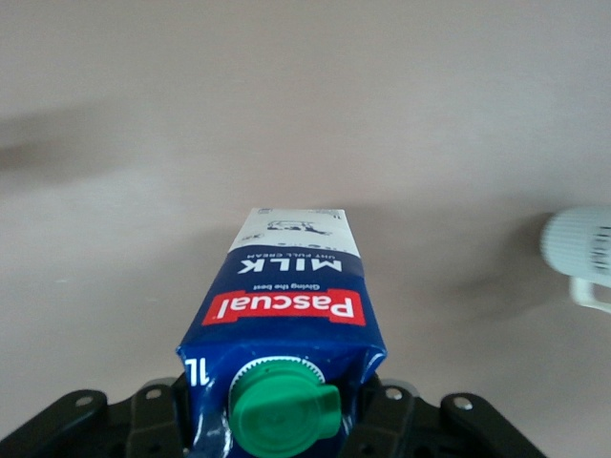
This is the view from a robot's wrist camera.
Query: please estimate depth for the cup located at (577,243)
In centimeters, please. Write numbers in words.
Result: thirty-five centimetres
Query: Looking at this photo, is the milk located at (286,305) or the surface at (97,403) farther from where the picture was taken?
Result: the milk located at (286,305)
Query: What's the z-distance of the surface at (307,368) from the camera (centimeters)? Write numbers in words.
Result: eleven centimetres
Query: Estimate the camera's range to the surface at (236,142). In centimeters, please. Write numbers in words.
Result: forty centimetres
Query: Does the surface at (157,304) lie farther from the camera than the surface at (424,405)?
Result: yes
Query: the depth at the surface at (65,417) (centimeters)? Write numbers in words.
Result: ten centimetres
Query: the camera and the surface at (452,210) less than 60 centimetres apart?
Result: yes
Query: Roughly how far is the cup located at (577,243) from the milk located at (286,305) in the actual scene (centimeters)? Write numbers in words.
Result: thirty-five centimetres
